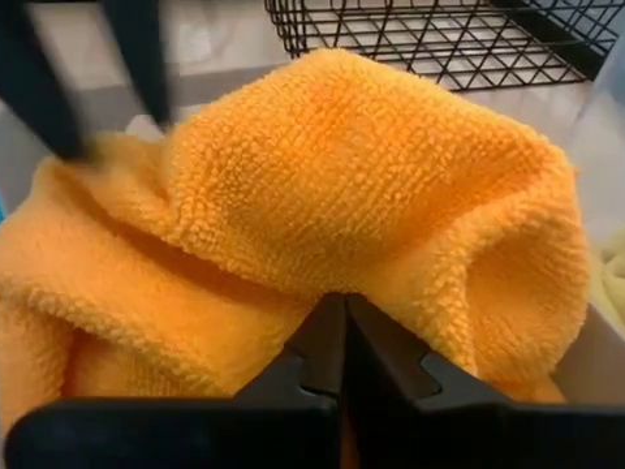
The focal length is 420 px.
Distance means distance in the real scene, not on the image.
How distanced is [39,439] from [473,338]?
84 mm

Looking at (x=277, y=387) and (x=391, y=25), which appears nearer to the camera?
(x=277, y=387)

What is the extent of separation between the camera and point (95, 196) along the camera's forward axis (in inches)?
3.59

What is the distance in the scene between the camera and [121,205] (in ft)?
0.29

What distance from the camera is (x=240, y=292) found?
0.10m

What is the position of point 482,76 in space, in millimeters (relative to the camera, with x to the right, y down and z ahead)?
(138, -128, 341)

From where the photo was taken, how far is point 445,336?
82 mm

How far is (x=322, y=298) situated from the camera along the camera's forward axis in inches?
3.95

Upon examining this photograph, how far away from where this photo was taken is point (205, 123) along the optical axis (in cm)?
8.6

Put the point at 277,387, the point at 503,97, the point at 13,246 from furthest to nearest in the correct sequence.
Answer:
1. the point at 503,97
2. the point at 13,246
3. the point at 277,387

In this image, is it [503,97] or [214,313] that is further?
[503,97]

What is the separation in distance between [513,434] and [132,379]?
0.08 meters

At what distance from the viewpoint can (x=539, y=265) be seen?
3.64 inches

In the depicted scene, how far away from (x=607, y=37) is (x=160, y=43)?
40.8 centimetres

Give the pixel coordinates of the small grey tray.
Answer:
(4, 143)

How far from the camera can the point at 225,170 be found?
0.09 meters

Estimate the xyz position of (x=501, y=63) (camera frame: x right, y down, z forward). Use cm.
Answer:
(16.0, -14.5, 35.6)

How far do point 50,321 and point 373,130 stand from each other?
0.08m
